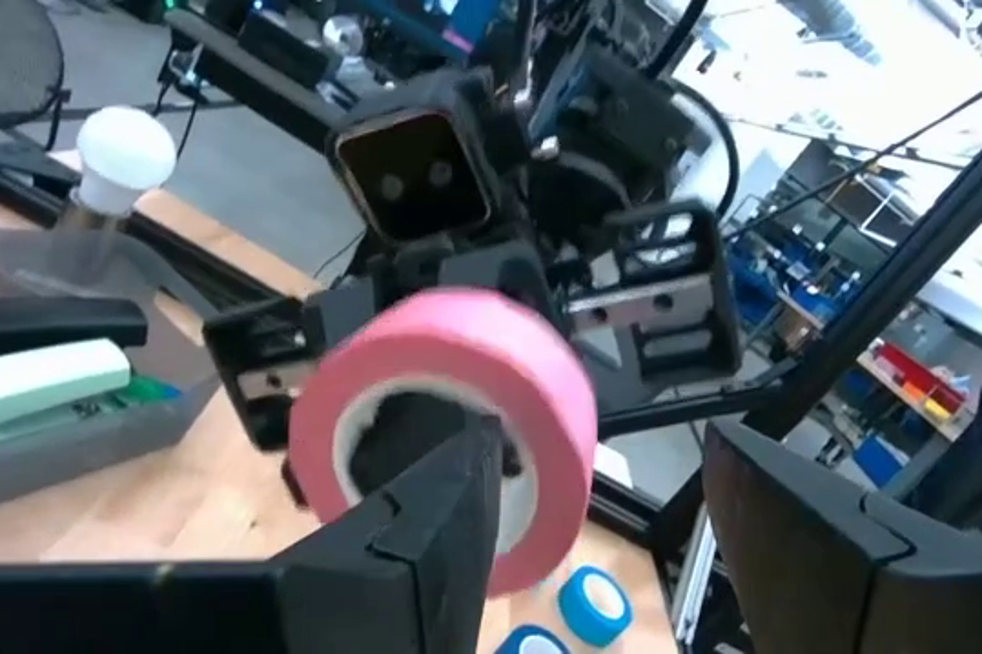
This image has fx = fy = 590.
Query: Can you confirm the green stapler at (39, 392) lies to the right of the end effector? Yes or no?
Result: No.
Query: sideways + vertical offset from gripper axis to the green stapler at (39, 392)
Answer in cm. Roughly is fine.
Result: Left: 28 cm / down: 8 cm.
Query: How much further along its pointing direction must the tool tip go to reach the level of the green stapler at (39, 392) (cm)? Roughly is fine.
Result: About 18 cm.
